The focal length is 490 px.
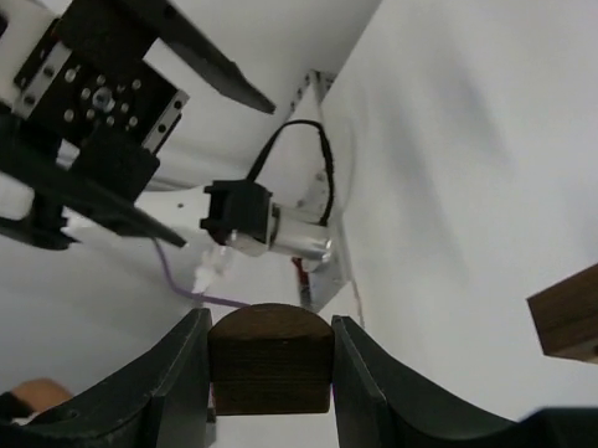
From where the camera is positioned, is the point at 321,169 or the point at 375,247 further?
the point at 321,169

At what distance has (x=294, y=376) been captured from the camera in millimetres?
135

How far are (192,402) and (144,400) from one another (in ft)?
0.071

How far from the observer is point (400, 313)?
493mm

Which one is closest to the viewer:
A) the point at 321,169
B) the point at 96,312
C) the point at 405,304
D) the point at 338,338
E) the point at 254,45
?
the point at 338,338

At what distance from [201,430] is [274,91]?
849 mm

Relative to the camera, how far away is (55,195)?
0.281 m

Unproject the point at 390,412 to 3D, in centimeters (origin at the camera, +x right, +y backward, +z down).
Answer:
(1.4, -7.3, 2.9)

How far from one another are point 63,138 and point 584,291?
0.977 feet

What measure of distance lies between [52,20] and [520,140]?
347 millimetres

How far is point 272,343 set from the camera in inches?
5.18

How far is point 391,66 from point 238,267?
1.742 feet

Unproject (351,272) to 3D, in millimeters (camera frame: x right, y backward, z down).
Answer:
(64, -596, 59)

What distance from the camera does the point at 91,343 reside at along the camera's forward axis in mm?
1498

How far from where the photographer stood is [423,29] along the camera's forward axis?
1.865ft

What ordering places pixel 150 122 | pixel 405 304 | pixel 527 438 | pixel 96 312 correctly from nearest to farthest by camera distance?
1. pixel 527 438
2. pixel 150 122
3. pixel 405 304
4. pixel 96 312

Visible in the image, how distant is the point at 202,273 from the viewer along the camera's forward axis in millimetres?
1126

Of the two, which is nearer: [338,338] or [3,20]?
[338,338]

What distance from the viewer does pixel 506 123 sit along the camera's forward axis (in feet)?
1.380

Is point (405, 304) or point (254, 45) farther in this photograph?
point (254, 45)

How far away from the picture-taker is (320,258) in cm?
64.8

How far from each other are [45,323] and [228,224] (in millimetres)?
1110

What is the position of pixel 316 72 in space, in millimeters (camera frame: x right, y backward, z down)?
(31, -877, -265)
